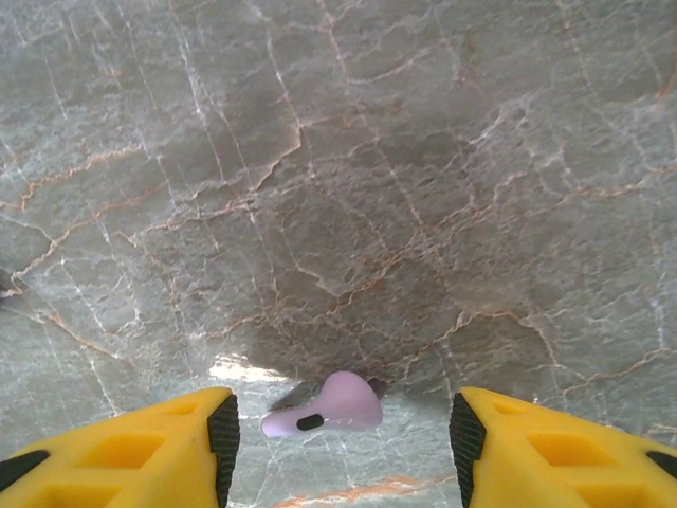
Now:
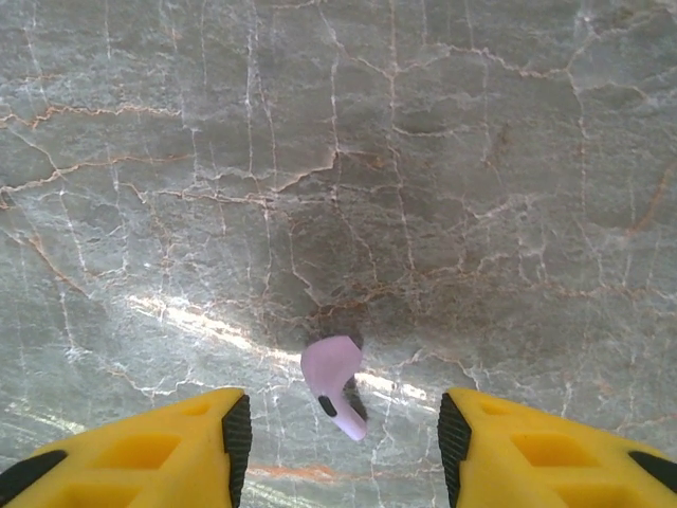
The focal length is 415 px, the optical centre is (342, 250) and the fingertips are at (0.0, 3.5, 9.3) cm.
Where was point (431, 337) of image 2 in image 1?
[468, 294]
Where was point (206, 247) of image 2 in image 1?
[206, 270]
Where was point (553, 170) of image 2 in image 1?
[540, 60]
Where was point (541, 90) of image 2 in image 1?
out of view
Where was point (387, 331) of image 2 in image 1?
[418, 302]
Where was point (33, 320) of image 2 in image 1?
[74, 395]
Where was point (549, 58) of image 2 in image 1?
out of view
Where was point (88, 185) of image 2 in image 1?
[83, 246]
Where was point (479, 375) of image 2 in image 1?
[540, 321]
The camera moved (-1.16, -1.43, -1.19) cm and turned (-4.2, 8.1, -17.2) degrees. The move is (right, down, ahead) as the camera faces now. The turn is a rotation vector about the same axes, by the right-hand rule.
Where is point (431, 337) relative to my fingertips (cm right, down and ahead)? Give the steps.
Match in image 1: (468, 294)
Lens distortion: small
Without the rotation = (468, 294) rotated by (4.2, -8.1, 17.2) degrees = (393, 288)
Disparity in y = 288 - 337 = -49 px
Pixels from centre = 288 - 250 = 38 px
Depth = (focal length × move down - pixels from centre × move ahead) / disparity = (415 × (-1.43) - 38 × (-1.19)) / (-49) = (-593.45 - (-45.22)) / (-49) = -548.23 / (-49) = 11.2 cm
Right of the camera = (x - centre x) × depth / focal length = (431 - 342) × 11.2 / 415 = 2.4 cm
Down from the camera = (y - centre y) × depth / focal length = (337 - 250) × 11.2 / 415 = 2.3 cm
Offset = (right, down, depth) - fingertips = (2.4, 2.3, 11.2) - (0.0, 3.5, 9.3) = (2.4, -1.2, 1.9) cm
Would the fingertips close on that exact spot? no
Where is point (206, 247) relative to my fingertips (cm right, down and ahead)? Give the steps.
Match in image 1: (206, 270)
Lens distortion: small
Without the rotation = (206, 270) rotated by (4.2, -8.1, 17.2) degrees = (143, 187)
Disparity in x = 143 - 206 = -63 px
Pixels from centre = 143 - 342 = -199 px
Depth = (focal length × move right - pixels from centre × move ahead) / disparity = (415 × (-1.16) - (-199) × (-1.19)) / (-63) = (-481.4 - 236.81) / (-63) = -718.21 / (-63) = 11.4 cm
Right of the camera = (x - centre x) × depth / focal length = (206 - 342) × 11.4 / 415 = -3.7 cm
Down from the camera = (y - centre y) × depth / focal length = (247 - 250) × 11.4 / 415 = -0.1 cm
Offset = (right, down, depth) - fingertips = (-3.7, -0.1, 11.4) - (0.0, 3.5, 9.3) = (-3.7, -3.6, 2.1) cm
Would the fingertips close on that exact spot? no
